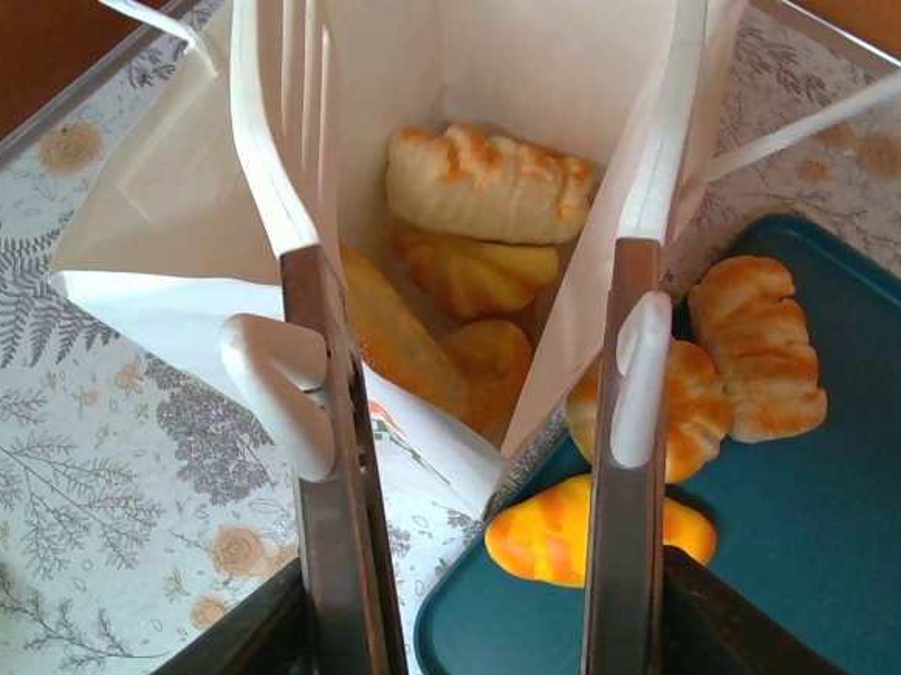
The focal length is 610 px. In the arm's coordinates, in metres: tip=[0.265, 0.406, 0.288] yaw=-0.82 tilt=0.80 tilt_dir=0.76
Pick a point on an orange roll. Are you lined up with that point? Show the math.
Orange roll: pixel (553, 534)
Spot straight below the gripper: (490, 581)
Offset right in the image ≈ 0.034 m
Offset up in the image ≈ 0.023 m
Image right, in the arm's axes = (cos(yaw), sin(yaw)) = (cos(-0.82), sin(-0.82)) = (0.682, -0.731)
Image up, in the arm's axes = (-sin(yaw), cos(yaw)) = (0.731, 0.682)
Move = offset right · image right + offset up · image up = 0.034 · (0.682, -0.731) + 0.023 · (0.731, 0.682) = (0.040, -0.009) m
New position = tip + move = (0.265, 0.406) + (0.040, -0.009) = (0.305, 0.397) m
Length of the move = √(0.040² + (-0.009)²) = 0.041 m
Lined up (within 0.02 m)? 0.041 ≥ 0.02, so no
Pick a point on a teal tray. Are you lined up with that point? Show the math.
Teal tray: pixel (844, 590)
Spot straight below the gripper: (490, 581)
Offset right in the image ≈ 0.203 m
Offset up in the image ≈ -0.008 m
Image right, in the arm's axes = (cos(yaw), sin(yaw)) = (cos(-0.82), sin(-0.82)) = (0.682, -0.731)
Image up, in the arm's axes = (-sin(yaw), cos(yaw)) = (0.731, 0.682)
Move = offset right · image right + offset up · image up = 0.203 · (0.682, -0.731) + (-0.008) · (0.731, 0.682) = (0.133, -0.154) m
New position = tip + move = (0.265, 0.406) + (0.133, -0.154) = (0.398, 0.252) m
Length of the move = √(0.133² + (-0.154)²) = 0.203 m
Lined up (within 0.02 m)? 0.203 ≥ 0.02, so no
